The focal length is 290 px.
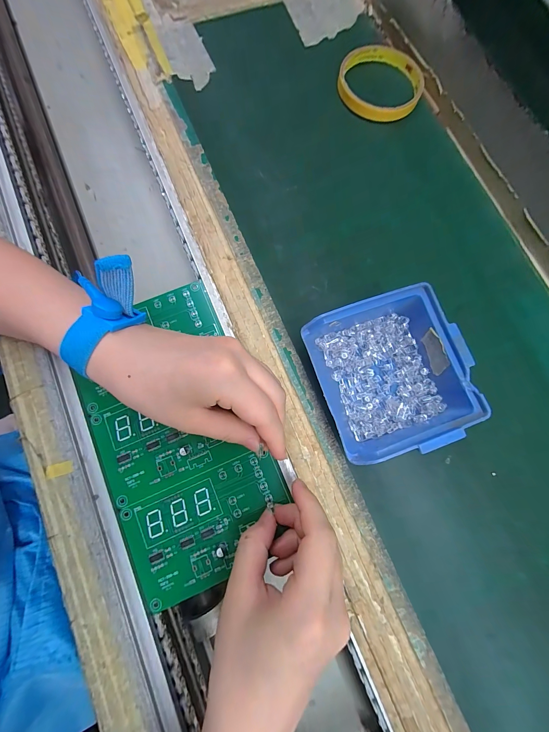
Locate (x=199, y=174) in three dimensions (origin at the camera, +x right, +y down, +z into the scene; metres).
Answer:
(-0.068, -0.174, 0.265)

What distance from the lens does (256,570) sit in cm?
18.2

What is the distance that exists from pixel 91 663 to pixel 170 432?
0.15m

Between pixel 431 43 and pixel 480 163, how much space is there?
0.390ft

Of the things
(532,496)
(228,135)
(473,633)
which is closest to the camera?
(473,633)

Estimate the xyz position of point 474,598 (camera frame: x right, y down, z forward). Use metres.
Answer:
(0.144, 0.167, 0.209)

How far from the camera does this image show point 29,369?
0.23 m

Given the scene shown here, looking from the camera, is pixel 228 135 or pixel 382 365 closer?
pixel 382 365

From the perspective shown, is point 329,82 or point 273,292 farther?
point 329,82

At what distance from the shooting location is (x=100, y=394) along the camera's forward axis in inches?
9.35

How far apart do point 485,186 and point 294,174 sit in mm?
181

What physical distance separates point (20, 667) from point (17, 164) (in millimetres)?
468

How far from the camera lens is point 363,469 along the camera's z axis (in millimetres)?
222

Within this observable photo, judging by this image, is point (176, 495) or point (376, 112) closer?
point (176, 495)

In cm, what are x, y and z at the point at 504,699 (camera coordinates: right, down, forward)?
(15.6, 22.6, 19.7)

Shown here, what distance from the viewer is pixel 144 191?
40.0cm

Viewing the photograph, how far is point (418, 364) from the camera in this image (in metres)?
0.23

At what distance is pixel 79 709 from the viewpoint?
32.4 centimetres

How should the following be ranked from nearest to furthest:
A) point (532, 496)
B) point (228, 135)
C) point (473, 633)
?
point (473, 633) < point (532, 496) < point (228, 135)

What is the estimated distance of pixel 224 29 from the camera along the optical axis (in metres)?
0.31

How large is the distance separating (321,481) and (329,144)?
0.31 meters

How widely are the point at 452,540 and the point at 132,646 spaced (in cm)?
23.8

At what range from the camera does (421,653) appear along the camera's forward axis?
198 millimetres
